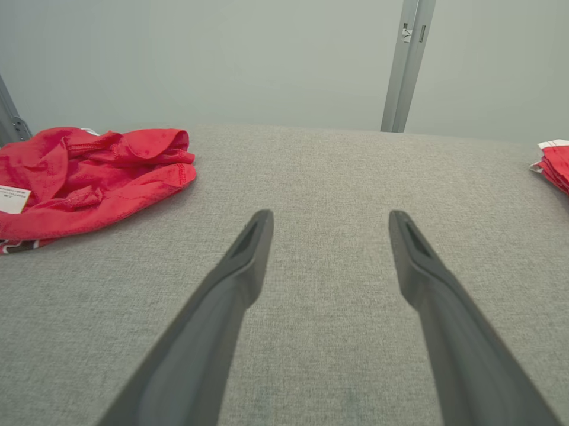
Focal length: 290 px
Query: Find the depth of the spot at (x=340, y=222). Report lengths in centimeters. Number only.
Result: 25.6
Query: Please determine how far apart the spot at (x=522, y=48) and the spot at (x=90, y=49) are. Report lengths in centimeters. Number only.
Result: 101.3
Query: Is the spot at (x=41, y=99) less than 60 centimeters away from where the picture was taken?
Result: no
